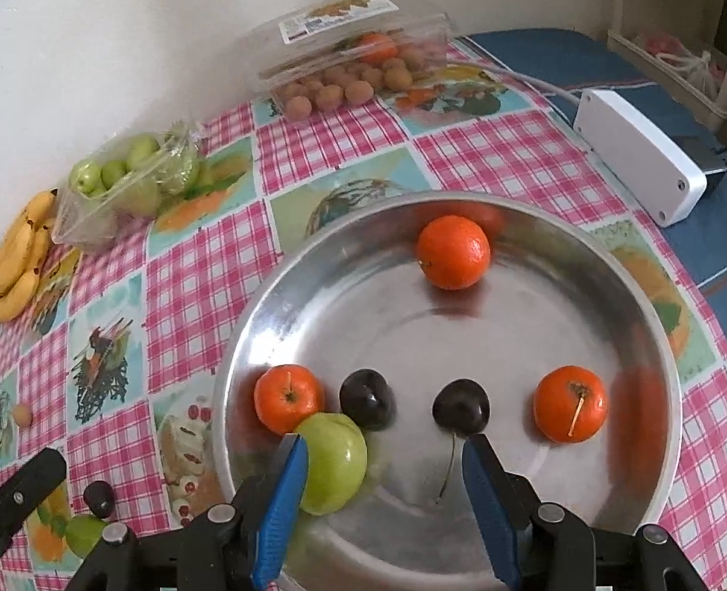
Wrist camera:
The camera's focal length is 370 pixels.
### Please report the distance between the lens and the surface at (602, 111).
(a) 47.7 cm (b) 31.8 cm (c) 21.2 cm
(c)

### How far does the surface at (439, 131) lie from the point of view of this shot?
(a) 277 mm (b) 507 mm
(a)

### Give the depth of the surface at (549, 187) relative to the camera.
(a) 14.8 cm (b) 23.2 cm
(b)

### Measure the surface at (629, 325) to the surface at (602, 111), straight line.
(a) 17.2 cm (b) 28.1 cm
(a)

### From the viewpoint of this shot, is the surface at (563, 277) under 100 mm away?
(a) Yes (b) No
(b)

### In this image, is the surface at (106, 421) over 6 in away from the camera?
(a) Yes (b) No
(a)

